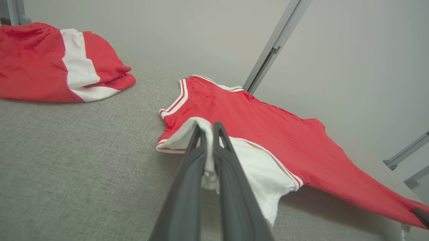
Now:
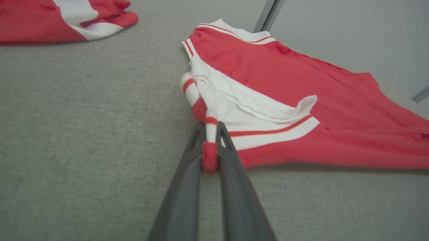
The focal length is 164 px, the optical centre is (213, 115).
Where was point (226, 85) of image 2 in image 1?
hidden
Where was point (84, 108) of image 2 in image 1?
[67, 173]
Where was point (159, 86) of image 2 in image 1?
[139, 153]
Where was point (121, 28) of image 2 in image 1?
[118, 91]
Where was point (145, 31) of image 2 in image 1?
[139, 94]
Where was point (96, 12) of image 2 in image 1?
[99, 77]
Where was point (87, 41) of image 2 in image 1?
[85, 102]
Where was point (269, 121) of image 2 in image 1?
hidden
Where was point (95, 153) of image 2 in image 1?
[67, 220]
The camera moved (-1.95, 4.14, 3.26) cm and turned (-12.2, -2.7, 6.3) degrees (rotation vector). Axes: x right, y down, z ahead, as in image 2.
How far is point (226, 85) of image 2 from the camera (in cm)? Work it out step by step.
Same point in image 1: hidden, so can't triangulate
Depth: about 17.6 cm
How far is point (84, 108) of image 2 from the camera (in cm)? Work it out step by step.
Same point in image 1: (67, 173)
Lens distortion: too large to triangulate
Depth: about 13.2 cm
